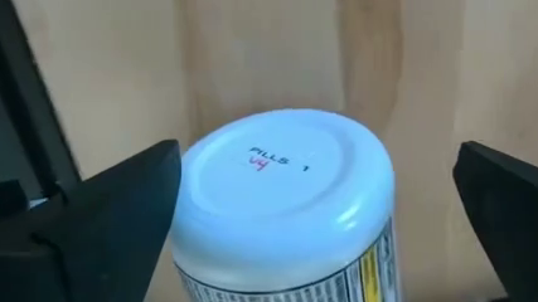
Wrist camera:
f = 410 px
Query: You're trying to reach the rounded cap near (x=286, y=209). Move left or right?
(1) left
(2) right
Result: (1) left
